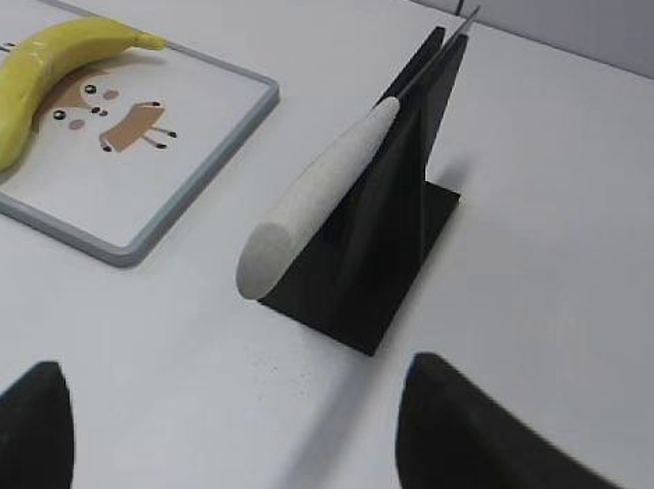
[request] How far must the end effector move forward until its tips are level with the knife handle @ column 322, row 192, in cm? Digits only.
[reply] 16.3
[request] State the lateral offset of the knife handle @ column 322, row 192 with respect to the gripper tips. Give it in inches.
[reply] 1.4 right
